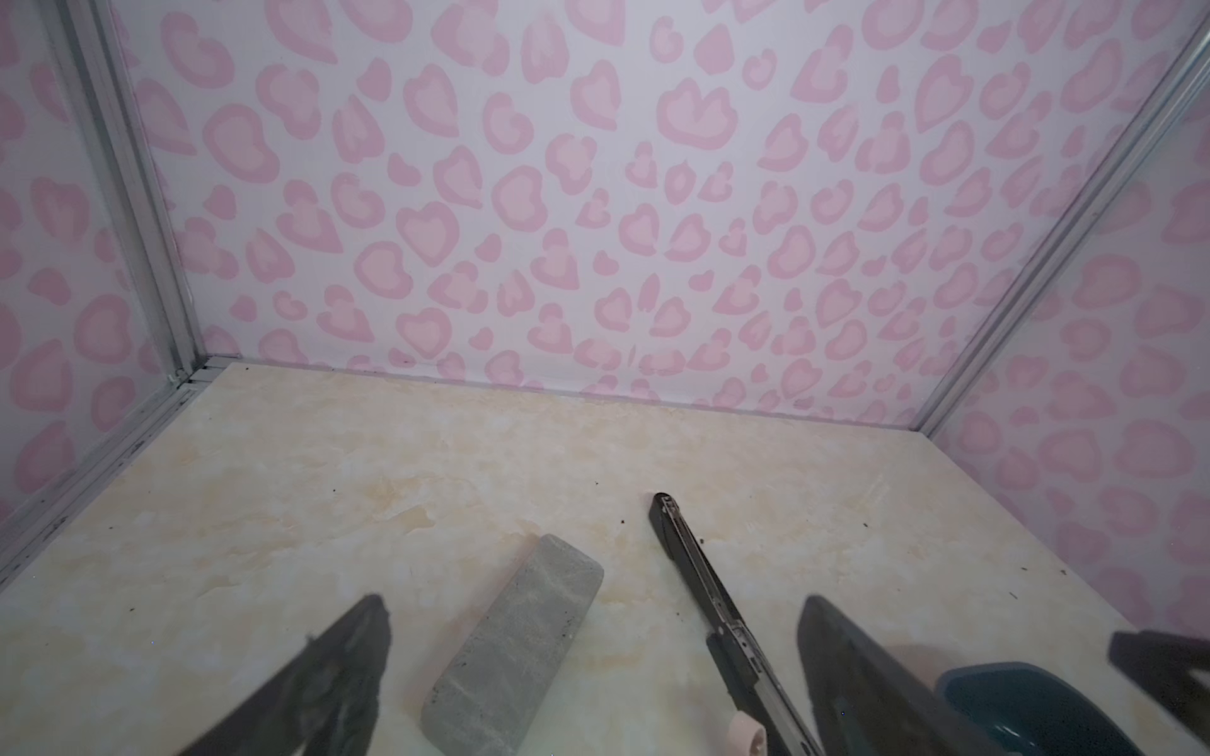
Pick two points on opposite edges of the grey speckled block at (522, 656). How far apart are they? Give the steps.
Physical size ≈ 6.7 cm
Opposite edges: (472, 632), (555, 673)
Size in pixels = √((555 - 472)² + (673 - 632)²) = 93 px
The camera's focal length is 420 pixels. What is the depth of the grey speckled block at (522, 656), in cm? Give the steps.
Distance = focal length × physical size / size in pixels = 420 × 6.7 / 93 = 30.3 cm
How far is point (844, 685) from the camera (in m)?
0.077
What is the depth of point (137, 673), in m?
0.283
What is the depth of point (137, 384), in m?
0.505
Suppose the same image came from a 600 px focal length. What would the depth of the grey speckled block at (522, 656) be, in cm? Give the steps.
Distance = focal length × physical size / size in pixels = 600 × 6.7 / 93 = 43.2 cm
